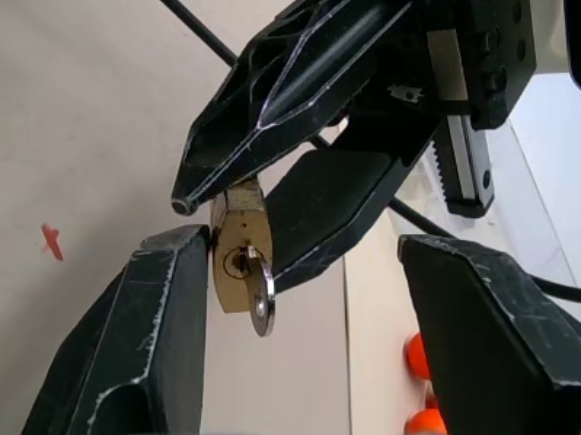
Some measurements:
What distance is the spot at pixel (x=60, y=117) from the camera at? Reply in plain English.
That's 24.8 cm.
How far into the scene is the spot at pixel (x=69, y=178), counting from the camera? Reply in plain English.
It's 24.2 cm away.
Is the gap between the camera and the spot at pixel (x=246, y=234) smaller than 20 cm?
Yes
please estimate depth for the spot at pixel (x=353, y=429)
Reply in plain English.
The camera is 36.9 cm from the spot at pixel (x=353, y=429).
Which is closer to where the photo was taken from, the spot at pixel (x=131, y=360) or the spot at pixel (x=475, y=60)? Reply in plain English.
That's the spot at pixel (x=131, y=360).
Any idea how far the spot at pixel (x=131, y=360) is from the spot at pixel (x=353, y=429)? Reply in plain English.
Around 33.3 cm.
